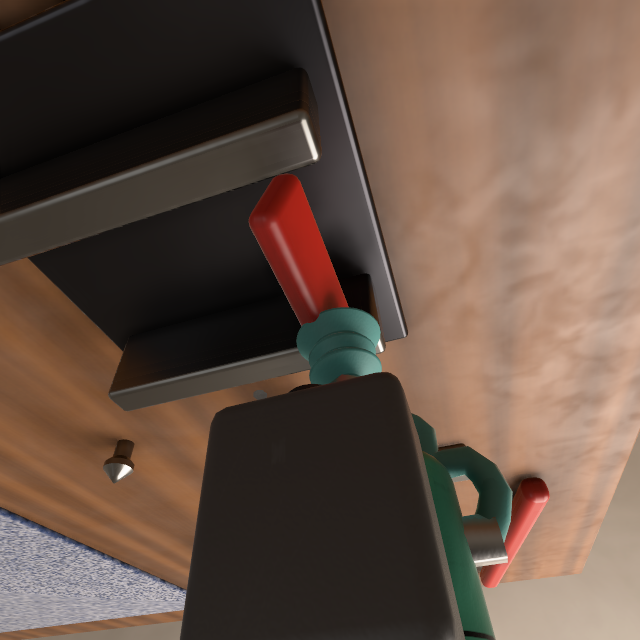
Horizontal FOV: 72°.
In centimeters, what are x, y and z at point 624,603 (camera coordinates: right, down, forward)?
(96.2, 89.6, 138.0)

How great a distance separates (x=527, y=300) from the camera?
228 millimetres

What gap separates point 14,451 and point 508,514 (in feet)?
1.17

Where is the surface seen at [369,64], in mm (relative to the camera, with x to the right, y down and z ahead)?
(17, -85, 146)

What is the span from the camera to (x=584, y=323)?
0.24 m

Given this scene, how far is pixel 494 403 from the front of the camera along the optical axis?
11.69 inches

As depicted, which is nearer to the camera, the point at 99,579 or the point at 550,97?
the point at 550,97

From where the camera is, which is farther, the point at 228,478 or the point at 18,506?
the point at 18,506

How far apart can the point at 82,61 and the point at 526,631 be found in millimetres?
1828

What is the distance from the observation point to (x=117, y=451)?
12.06 inches

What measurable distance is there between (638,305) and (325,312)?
0.667 ft

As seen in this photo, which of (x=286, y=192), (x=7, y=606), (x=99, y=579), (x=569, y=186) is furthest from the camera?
(x=7, y=606)

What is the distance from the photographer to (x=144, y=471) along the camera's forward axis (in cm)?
34.9

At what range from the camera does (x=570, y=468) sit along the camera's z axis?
374 millimetres

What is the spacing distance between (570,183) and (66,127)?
0.633ft

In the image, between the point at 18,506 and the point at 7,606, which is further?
the point at 7,606

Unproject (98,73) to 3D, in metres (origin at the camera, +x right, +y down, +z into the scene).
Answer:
(-0.070, -0.078, 0.139)

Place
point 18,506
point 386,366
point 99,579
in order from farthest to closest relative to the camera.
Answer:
point 99,579
point 18,506
point 386,366

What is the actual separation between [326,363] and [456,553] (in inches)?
2.10

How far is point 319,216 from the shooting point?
0.587ft

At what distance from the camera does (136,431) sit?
0.31m

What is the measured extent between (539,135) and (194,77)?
0.414 ft

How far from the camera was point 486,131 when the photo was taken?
16.3 cm
